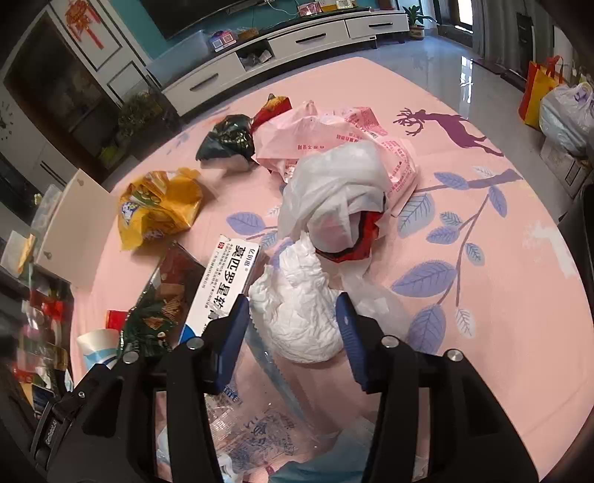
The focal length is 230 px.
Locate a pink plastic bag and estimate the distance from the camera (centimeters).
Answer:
(334, 138), 16.3 centimeters

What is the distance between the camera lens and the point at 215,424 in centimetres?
13.0

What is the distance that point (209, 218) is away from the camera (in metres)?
0.233

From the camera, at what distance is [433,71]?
95.4 centimetres

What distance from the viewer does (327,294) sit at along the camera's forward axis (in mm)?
123

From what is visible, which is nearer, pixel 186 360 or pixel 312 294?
pixel 186 360

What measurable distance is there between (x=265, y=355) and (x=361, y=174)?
127 mm

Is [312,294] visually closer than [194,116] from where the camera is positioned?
Yes

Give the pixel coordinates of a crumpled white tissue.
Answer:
(301, 312)

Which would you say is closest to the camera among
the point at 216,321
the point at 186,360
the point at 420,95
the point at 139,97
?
the point at 186,360

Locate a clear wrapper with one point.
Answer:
(260, 427)

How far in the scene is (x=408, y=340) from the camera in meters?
0.125

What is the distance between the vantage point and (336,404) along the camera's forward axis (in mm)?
118

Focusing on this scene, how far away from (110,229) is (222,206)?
284 mm

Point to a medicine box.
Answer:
(227, 282)

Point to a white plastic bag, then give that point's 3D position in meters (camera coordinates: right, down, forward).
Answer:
(334, 190), at (0.021, -0.026, 0.116)

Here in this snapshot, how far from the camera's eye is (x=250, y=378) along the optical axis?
14.3 centimetres

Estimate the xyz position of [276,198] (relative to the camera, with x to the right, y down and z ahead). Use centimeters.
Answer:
(-1.7, -4.0, 21.5)

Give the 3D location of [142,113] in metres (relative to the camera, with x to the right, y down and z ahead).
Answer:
(-1.269, -1.059, 1.377)

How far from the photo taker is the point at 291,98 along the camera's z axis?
30.7cm

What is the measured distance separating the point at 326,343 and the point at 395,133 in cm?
21.4

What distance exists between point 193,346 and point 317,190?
0.094m
